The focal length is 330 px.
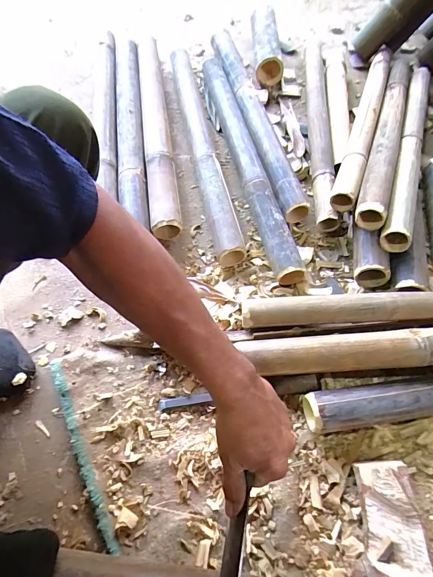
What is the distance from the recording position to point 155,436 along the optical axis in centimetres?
48.5

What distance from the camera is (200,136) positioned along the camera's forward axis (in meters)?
0.693

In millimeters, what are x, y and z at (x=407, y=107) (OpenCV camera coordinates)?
(426, -403, 730)

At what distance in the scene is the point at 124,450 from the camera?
18.70 inches

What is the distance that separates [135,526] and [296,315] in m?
0.367

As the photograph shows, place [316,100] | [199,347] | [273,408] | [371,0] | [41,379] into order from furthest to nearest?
[371,0] → [316,100] → [41,379] → [273,408] → [199,347]

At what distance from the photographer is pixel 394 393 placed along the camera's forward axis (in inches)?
18.57

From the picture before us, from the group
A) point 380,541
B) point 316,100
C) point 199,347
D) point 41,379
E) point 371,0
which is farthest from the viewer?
point 371,0

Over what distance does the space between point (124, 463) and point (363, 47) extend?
1.140m

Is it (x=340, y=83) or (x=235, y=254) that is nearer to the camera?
(x=235, y=254)

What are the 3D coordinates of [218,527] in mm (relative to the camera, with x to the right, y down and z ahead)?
(2, 320, 440)

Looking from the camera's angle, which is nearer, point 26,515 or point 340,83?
point 26,515

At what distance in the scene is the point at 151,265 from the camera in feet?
0.973

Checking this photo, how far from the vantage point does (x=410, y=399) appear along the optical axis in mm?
470

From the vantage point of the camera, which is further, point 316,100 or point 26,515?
point 316,100

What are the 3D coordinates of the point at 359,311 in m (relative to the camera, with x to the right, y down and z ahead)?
(0.221, 0.036, 0.507)

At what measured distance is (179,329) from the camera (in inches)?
12.14

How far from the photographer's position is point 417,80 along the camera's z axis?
821 millimetres

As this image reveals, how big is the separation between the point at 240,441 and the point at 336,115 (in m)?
0.757

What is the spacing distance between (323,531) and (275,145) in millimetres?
666

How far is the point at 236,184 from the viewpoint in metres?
0.708

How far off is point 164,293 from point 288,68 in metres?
0.846

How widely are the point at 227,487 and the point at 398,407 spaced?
0.899 feet
